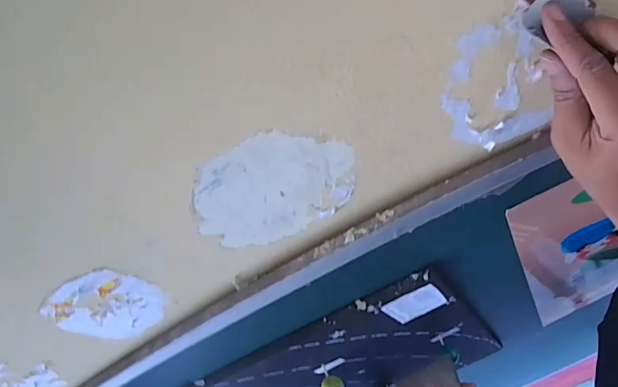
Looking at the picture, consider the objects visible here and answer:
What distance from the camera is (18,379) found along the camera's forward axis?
404 millimetres

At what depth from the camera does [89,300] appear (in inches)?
13.41

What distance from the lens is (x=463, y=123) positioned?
29.4cm

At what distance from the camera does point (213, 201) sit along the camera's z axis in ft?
0.99

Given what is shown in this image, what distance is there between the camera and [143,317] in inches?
15.08

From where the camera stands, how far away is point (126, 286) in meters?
0.34

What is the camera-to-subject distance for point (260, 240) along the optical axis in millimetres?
349

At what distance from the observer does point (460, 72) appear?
10.18 inches
